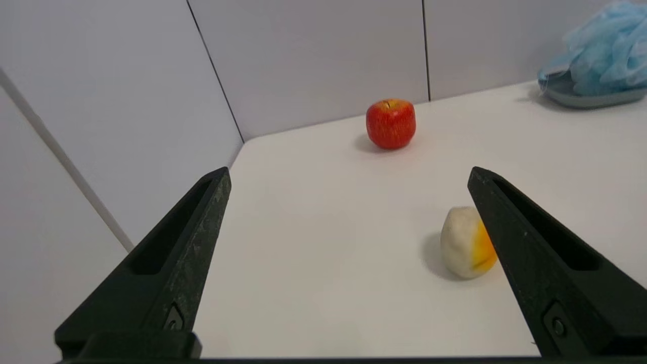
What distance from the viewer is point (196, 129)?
0.537 m

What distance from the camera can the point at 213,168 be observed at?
22.58 inches

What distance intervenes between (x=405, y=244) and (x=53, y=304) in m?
0.322

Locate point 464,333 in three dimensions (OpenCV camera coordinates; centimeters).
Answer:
(11.2, 11.8, 25.6)

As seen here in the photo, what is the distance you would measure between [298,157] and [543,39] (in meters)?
0.494

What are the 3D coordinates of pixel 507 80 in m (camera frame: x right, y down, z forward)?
(0.359, -0.201, 0.627)

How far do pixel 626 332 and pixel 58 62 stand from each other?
1.363 feet

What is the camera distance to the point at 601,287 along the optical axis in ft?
0.227

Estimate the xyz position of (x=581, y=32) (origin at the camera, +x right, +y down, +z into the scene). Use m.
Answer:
(0.396, -0.233, 0.494)

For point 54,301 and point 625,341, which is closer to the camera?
point 625,341

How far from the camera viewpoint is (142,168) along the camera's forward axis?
0.394m

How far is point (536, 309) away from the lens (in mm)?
84

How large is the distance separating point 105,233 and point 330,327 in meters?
0.242

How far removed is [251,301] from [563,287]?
31.0 centimetres

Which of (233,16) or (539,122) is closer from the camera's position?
(539,122)

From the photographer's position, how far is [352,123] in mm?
662

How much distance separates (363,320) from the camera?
287 millimetres

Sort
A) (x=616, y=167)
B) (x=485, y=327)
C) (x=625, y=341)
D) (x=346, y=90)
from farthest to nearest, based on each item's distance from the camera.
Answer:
(x=346, y=90)
(x=616, y=167)
(x=485, y=327)
(x=625, y=341)

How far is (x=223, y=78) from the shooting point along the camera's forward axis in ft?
2.121

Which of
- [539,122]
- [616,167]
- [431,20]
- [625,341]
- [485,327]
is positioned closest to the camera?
[625,341]

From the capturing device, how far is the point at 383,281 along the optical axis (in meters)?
0.318

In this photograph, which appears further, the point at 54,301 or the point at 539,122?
the point at 539,122

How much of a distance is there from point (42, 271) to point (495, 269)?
0.386m
